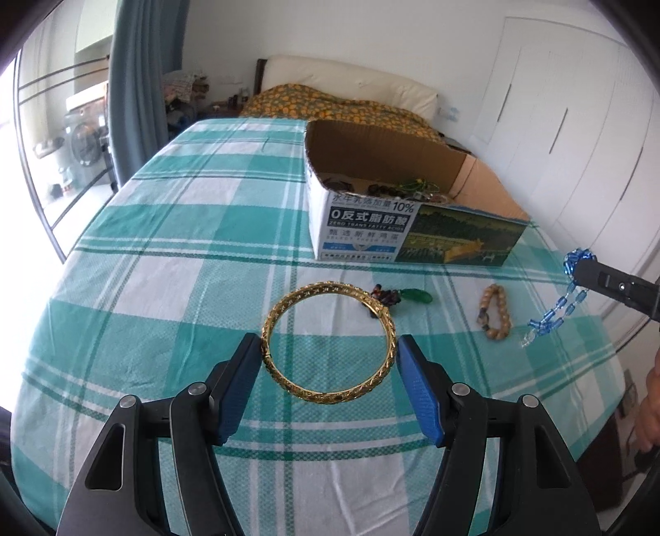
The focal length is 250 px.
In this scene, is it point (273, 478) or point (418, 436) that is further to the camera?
point (418, 436)

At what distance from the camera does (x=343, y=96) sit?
182.6 centimetres

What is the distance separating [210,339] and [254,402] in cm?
5.9

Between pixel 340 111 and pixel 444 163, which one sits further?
pixel 340 111

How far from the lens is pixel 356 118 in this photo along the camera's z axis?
68.66 inches

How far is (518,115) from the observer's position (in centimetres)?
153.7

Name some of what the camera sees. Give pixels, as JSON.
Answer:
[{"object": "gold bangle", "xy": [329, 342]}]

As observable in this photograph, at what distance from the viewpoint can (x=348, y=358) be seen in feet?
0.607

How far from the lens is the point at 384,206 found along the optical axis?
0.210 meters

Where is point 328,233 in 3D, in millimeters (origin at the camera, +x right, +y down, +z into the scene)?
(0, -35, 229)

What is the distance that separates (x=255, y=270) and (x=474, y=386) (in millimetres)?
225

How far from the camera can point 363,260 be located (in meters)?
0.260

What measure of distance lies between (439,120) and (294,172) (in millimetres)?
2633

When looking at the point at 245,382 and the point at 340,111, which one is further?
the point at 340,111

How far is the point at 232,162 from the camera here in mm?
380

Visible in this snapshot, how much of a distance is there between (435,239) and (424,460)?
208 mm

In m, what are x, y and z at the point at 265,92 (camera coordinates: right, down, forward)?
(-0.510, -1.493, 1.672)

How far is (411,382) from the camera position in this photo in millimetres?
90
